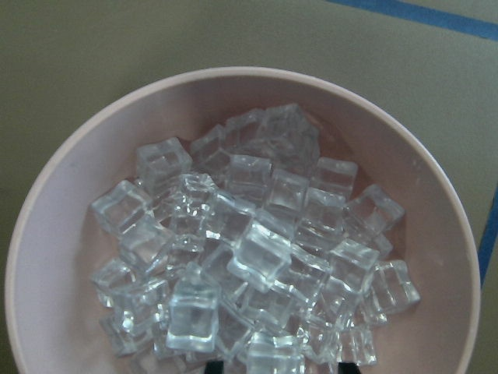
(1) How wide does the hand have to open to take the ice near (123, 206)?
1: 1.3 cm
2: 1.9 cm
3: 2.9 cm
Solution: 3
